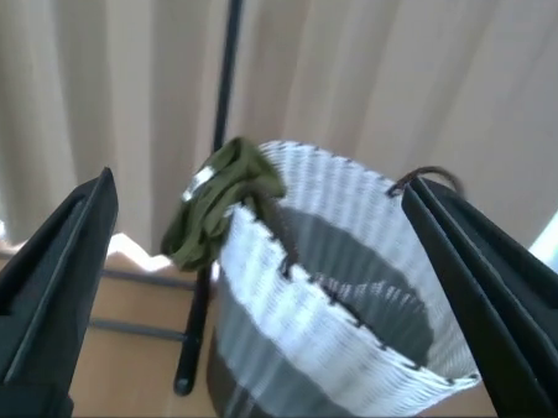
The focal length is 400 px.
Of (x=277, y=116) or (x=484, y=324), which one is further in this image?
(x=277, y=116)

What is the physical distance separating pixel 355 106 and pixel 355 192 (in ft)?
0.585

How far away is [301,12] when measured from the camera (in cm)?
70.3

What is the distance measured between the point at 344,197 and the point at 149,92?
1.422 feet

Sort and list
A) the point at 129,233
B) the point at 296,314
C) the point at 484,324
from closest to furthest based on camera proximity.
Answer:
the point at 484,324 < the point at 296,314 < the point at 129,233

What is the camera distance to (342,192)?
0.791m

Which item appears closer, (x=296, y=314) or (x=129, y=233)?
(x=296, y=314)

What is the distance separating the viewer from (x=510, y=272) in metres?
0.141

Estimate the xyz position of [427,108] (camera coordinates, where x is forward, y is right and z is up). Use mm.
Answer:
(833, 293, 202)

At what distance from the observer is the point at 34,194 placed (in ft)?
2.884

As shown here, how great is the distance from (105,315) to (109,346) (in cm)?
9.0

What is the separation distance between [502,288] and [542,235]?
3.617ft

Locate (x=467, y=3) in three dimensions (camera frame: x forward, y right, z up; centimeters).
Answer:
(72.0, 32.2, 35.6)

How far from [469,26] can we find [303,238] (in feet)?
1.640

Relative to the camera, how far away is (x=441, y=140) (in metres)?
0.886

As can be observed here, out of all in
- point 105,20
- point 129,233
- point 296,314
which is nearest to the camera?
point 296,314

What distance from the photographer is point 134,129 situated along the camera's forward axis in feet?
2.637

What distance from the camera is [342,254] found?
2.767ft

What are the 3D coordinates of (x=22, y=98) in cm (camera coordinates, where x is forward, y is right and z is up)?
(73.7, -50.8, 22.1)

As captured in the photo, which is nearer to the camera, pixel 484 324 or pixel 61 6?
pixel 484 324

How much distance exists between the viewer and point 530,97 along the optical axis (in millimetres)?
852

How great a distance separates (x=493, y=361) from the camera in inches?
5.34

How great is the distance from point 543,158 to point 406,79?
41.7cm
